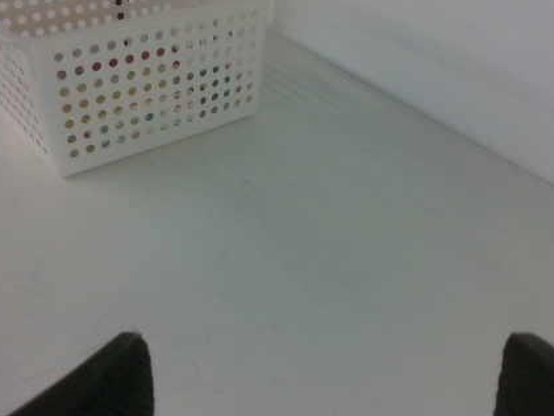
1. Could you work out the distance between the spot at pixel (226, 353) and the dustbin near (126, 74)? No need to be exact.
27 centimetres
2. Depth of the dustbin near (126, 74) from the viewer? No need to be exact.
55 centimetres
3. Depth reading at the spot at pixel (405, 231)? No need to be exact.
54 centimetres
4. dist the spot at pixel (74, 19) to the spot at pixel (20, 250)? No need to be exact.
30 centimetres
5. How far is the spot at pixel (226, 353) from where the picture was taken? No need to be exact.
43 centimetres
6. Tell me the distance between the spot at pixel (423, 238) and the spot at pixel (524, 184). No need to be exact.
15 centimetres
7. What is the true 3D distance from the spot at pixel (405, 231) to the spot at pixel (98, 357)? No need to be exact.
46 centimetres
